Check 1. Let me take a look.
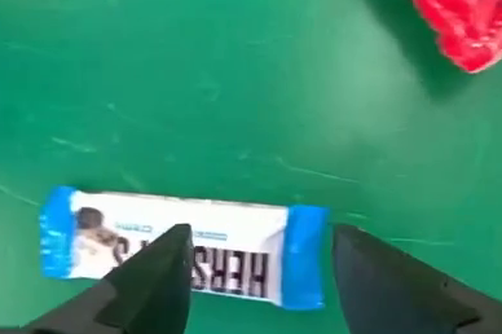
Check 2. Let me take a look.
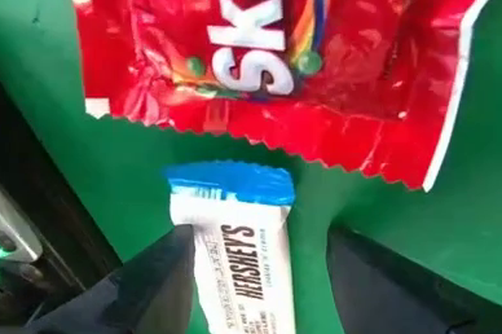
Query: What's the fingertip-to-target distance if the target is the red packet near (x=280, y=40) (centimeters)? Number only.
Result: 5.7
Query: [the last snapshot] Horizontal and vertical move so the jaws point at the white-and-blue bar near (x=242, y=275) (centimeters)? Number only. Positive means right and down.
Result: -0.6, +1.5
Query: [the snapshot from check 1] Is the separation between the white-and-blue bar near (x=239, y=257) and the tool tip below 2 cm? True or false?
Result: false
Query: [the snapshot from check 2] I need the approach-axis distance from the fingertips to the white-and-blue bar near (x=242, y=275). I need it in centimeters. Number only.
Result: 0.9
